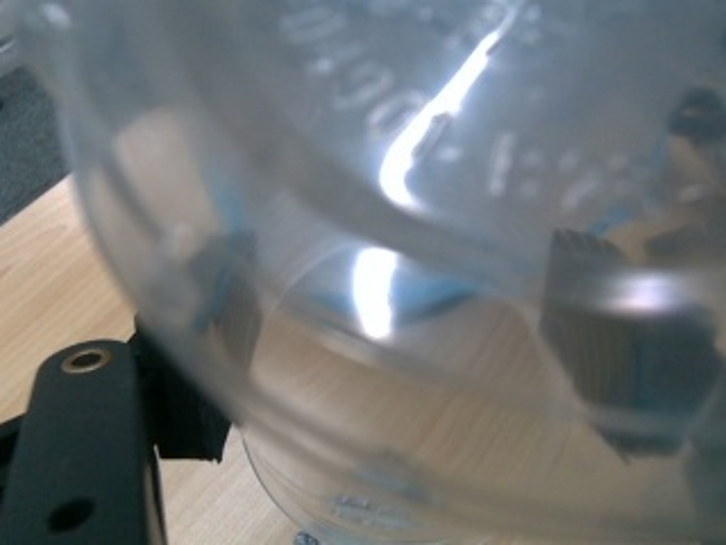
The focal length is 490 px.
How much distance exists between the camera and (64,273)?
0.387 m

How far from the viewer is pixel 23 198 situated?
1.188 meters

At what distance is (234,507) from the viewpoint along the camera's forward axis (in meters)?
0.309

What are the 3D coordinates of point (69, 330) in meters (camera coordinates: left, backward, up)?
(0.216, -0.365, -0.043)

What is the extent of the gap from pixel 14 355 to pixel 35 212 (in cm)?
12.7

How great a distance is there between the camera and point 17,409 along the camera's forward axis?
13.32 inches

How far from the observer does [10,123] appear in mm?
1297

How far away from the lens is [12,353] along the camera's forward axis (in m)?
0.357

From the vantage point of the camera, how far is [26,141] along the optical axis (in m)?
1.268

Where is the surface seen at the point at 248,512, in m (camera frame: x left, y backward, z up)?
(0.071, -0.308, -0.150)

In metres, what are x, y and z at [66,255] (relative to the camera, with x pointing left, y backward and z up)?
(0.236, -0.395, 0.014)

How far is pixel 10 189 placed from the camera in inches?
47.21

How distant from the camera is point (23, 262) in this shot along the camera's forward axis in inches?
15.43
